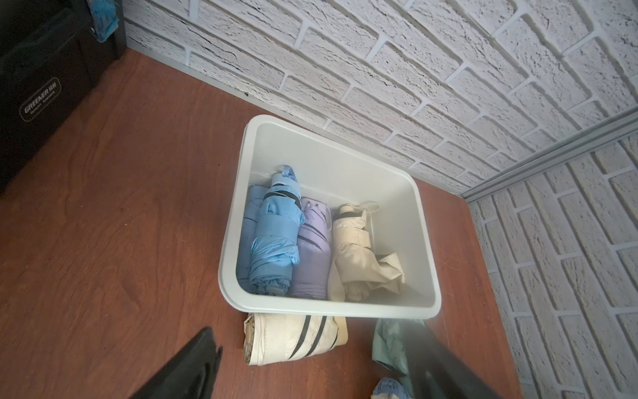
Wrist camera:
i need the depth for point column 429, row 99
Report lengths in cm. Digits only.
51.2
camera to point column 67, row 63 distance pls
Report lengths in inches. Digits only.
10.6
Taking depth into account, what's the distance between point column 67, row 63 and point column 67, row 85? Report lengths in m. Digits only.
0.027
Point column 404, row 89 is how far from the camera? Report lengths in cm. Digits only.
49.2
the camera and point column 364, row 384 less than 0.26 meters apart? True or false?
False.
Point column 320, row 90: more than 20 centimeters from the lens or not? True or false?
True.
